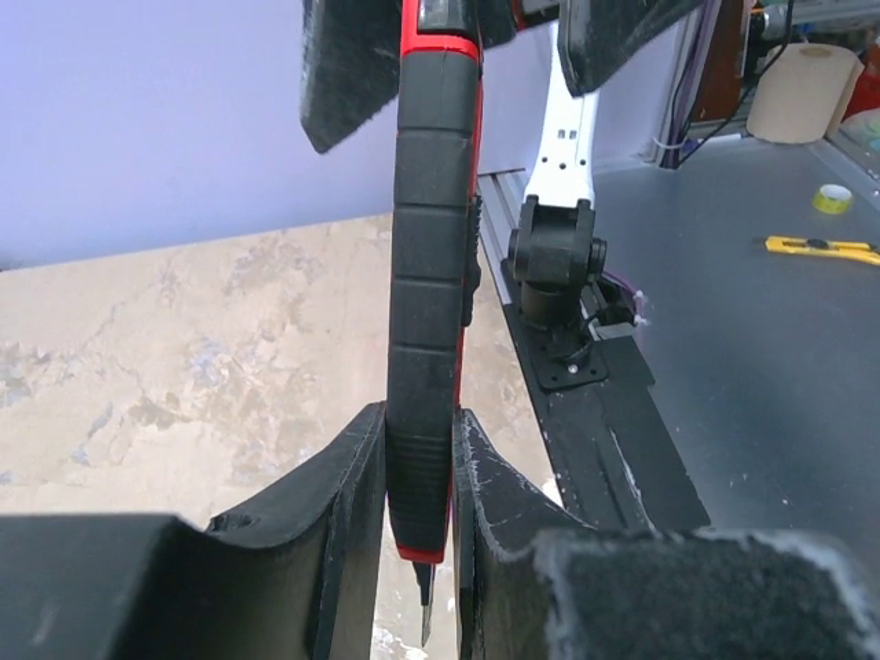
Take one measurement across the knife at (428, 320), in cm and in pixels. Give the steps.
Physical size ≈ 1.8 cm
Opposite edges: (389, 319), (467, 322)
Apparent size = √((467 - 389)² + (322 - 319)²) = 78 px
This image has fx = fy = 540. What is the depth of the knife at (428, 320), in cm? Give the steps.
Distance = focal length · physical size / apparent size = 540 · 1.8 / 78 = 12.5 cm
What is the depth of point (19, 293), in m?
0.696
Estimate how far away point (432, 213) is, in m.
0.118
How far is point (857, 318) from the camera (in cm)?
56.7
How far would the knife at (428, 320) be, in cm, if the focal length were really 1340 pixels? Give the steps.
Distance = focal length · physical size / apparent size = 1340 · 1.8 / 78 = 30.9 cm
